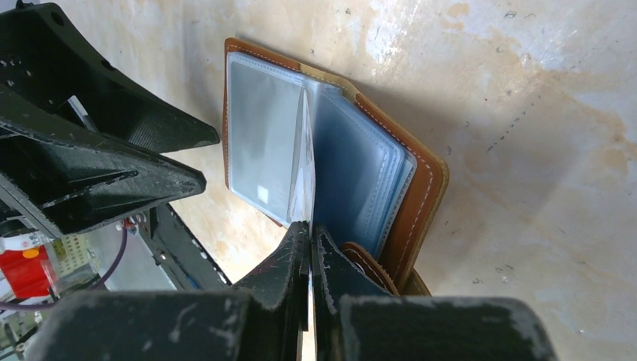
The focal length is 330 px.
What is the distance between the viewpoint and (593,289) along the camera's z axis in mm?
105

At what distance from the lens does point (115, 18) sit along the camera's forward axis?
0.30 metres

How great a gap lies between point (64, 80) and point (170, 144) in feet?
0.23

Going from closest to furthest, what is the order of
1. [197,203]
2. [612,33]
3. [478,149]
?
[612,33]
[478,149]
[197,203]

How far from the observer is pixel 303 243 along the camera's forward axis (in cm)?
11.2

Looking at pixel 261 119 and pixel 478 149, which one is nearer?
pixel 478 149

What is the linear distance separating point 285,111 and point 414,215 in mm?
89

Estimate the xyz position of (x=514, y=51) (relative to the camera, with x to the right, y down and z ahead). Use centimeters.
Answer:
(6.1, -4.1, 10.0)

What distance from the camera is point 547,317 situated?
0.12 meters

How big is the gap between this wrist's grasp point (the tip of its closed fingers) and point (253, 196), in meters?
0.07

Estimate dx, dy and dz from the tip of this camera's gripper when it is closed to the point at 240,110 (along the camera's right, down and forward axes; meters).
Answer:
(-0.041, -0.062, 0.037)

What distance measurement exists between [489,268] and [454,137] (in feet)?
0.18

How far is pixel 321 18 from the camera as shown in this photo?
0.14 m

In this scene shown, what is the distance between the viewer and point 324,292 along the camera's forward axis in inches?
2.78

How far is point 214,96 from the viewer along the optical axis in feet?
0.73

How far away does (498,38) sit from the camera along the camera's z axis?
10.2 cm

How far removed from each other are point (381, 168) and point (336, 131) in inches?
1.15

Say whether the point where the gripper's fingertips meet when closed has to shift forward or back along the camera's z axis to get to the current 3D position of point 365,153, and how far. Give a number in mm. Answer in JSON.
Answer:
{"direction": "back", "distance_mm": 34}

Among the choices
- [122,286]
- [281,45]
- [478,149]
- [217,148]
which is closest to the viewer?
[478,149]

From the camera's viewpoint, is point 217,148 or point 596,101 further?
point 217,148

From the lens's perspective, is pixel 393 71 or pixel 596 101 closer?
pixel 596 101

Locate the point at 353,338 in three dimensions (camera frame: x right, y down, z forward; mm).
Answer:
(3, 15, 31)

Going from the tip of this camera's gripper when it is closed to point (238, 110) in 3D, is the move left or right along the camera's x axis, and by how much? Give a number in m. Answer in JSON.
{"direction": "left", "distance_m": 0.042}

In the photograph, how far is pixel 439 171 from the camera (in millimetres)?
95

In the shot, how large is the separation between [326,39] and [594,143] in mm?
107

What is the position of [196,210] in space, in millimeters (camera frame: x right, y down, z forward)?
(-116, 27, 306)
